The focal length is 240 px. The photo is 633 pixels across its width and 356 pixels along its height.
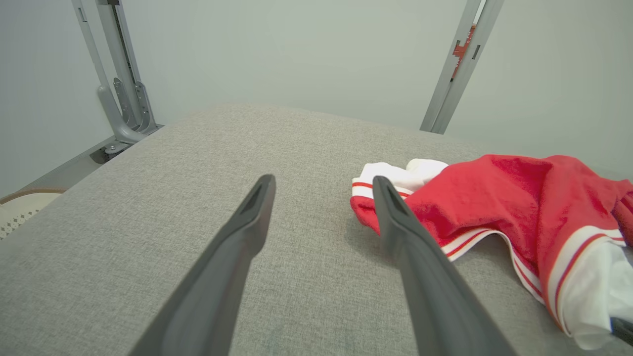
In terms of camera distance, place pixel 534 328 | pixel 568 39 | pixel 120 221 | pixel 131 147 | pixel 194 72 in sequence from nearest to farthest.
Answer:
pixel 534 328
pixel 120 221
pixel 131 147
pixel 568 39
pixel 194 72

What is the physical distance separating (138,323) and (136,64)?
92.9cm

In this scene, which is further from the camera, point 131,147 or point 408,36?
point 408,36

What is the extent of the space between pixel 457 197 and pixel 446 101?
1.897 feet

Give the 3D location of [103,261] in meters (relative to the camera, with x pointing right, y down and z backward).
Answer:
(-0.169, 0.073, -0.186)

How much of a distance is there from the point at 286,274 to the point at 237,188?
0.362 feet

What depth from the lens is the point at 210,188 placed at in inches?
10.04

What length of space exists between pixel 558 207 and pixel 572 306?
0.276 feet

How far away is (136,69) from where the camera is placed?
807 mm

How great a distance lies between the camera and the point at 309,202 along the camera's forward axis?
0.248 metres

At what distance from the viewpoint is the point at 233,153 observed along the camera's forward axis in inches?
12.16

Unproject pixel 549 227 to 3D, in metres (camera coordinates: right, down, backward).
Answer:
(0.199, 0.048, -0.195)

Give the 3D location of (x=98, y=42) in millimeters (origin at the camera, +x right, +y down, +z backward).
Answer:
(-648, -385, -689)

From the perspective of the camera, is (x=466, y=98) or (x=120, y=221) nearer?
(x=120, y=221)

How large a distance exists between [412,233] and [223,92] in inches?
33.16

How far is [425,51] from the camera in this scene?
2.042 ft

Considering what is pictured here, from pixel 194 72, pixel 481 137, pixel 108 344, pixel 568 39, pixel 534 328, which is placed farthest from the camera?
pixel 194 72

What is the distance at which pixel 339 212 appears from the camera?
0.788 ft

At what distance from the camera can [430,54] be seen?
0.624 metres

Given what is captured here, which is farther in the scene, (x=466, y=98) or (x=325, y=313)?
(x=466, y=98)

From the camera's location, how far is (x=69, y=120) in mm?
651

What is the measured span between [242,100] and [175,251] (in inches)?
26.84

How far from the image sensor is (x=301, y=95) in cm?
75.2
